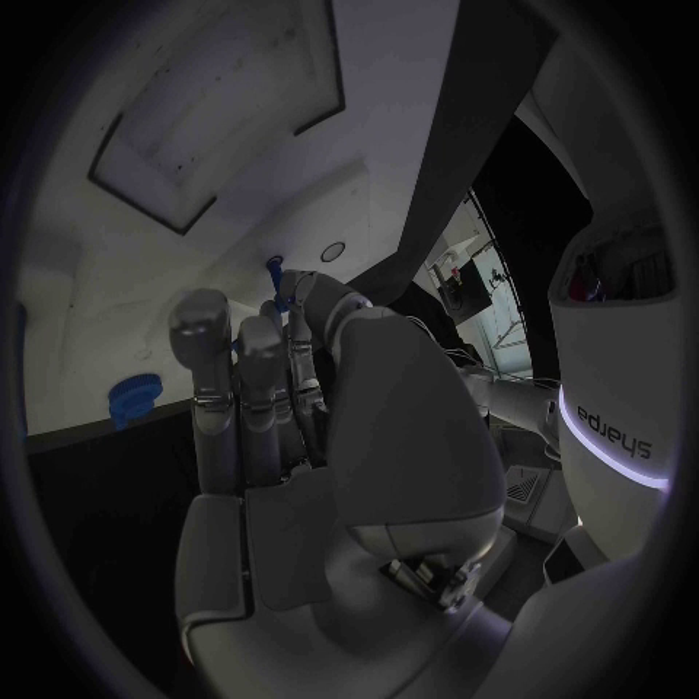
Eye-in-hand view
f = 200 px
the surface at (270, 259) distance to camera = 11.8 centimeters.
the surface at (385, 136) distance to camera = 7.5 centimeters.
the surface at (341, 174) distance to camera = 8.6 centimeters.
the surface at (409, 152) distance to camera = 9.3 centimeters.
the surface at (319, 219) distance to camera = 11.0 centimeters.
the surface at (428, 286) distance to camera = 142.9 centimeters.
